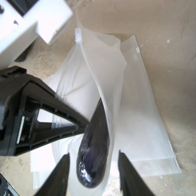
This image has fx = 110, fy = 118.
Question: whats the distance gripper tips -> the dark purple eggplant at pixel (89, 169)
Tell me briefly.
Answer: approx 0.017 meters

